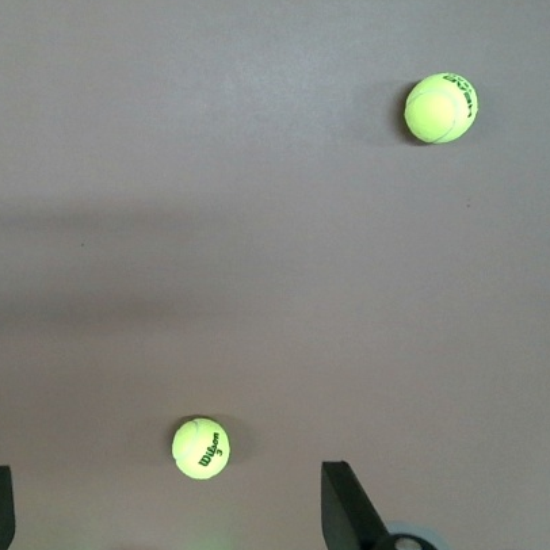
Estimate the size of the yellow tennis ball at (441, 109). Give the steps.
Actual span ≈ 6.5 cm
Edges: (441, 73), (441, 142)
Apparent span = 142 - 73 = 69 px
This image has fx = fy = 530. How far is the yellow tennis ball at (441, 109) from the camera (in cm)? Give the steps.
Distance from the camera = focal length * actual span / apparent span = 530 * 6.5 / 69 = 49.9 cm
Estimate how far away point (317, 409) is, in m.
0.646
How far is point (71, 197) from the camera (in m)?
0.578
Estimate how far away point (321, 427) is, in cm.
65.3
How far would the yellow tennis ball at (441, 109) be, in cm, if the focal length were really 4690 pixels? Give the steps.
Distance from the camera = focal length * actual span / apparent span = 4690 * 6.5 / 69 = 441.8 cm
